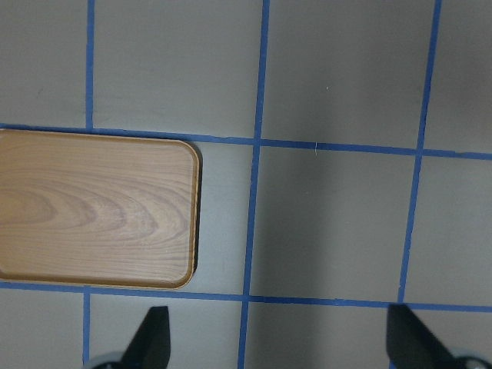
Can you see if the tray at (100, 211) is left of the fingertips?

Yes.

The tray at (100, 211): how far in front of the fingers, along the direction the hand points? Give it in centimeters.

36.3cm more.

